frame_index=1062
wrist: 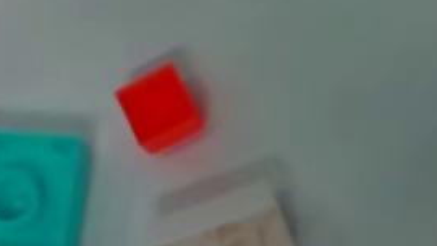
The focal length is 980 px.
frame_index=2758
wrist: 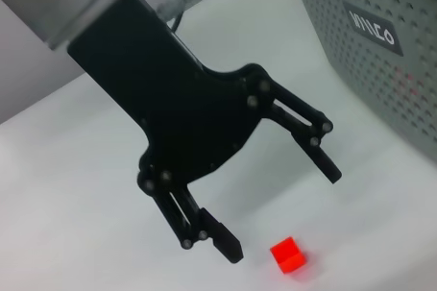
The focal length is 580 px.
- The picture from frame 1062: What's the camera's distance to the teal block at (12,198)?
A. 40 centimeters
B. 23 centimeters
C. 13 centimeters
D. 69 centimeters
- B.
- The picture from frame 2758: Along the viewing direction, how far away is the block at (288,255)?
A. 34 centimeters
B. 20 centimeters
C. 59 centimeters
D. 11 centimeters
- A.
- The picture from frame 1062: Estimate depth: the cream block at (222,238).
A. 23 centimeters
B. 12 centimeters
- A.
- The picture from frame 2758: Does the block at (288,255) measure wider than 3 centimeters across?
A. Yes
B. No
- B.
